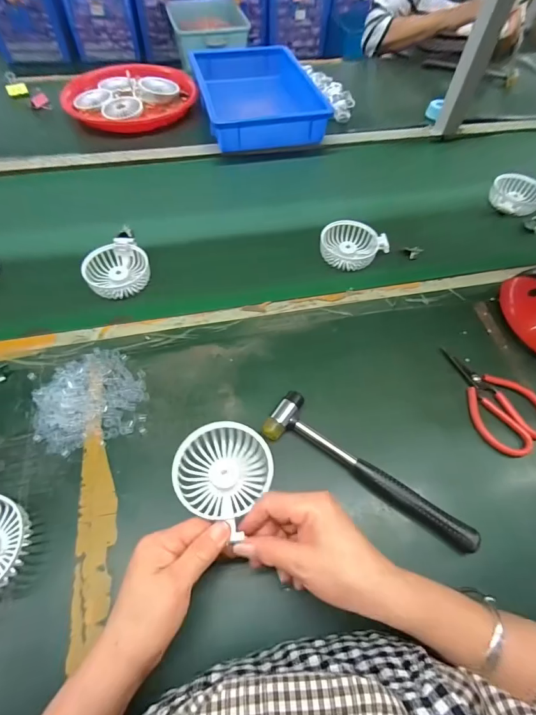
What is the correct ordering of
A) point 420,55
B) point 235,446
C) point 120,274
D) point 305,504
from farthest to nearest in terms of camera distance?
point 420,55, point 120,274, point 235,446, point 305,504

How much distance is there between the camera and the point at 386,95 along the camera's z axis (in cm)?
104.8

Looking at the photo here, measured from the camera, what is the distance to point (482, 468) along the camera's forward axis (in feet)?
1.399

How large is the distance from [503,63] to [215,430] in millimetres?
1433

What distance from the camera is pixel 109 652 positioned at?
24.0cm

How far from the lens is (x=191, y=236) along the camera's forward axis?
85.0cm

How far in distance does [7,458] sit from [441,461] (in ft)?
1.643

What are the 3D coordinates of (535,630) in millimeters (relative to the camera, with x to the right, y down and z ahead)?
(198, 202, 266)

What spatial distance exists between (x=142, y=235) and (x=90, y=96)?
332 mm

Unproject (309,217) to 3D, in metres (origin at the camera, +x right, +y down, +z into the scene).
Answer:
(0.096, -0.322, 0.828)

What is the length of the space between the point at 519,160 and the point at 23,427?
92.7 centimetres

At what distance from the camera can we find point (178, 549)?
0.932 ft

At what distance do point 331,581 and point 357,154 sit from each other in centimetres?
82.0

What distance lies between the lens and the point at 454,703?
0.201 metres

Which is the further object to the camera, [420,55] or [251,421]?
[420,55]

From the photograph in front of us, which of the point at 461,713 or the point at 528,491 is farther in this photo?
the point at 528,491

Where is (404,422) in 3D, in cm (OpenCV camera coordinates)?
(17.4, 8.3, 45.8)

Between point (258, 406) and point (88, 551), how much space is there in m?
0.226

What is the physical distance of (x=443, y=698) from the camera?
20.5 cm

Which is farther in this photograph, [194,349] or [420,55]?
[420,55]

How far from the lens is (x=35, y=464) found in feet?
1.289

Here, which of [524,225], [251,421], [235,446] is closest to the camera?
[235,446]

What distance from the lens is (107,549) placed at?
351 mm
